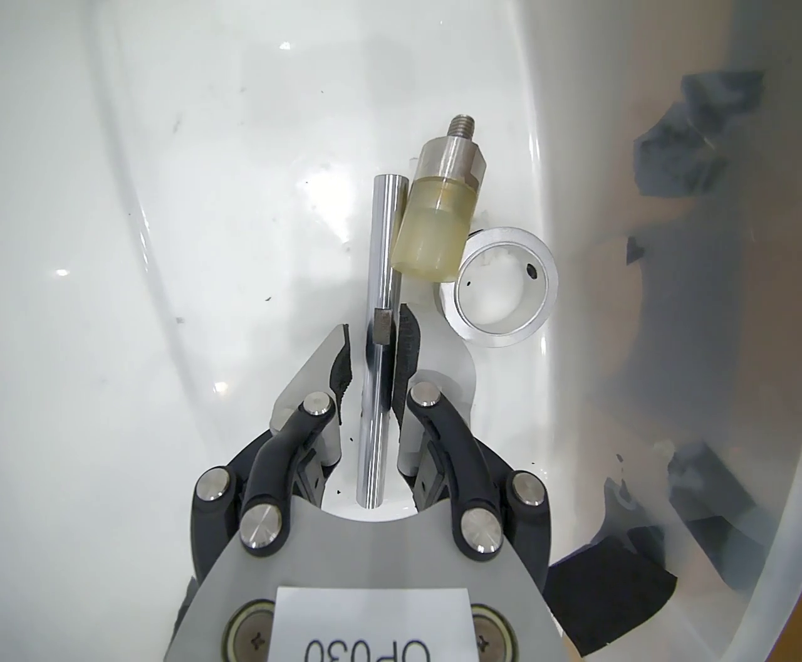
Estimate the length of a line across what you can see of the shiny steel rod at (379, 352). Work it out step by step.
Actual size: about 15.4 cm
Edge pixels: (369, 508), (391, 174)
Size in pixels = sqrt((391 - 369)^2 + (508 - 174)^2) = 335 px
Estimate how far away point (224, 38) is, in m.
0.114
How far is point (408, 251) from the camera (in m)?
0.114
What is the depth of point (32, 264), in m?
0.134
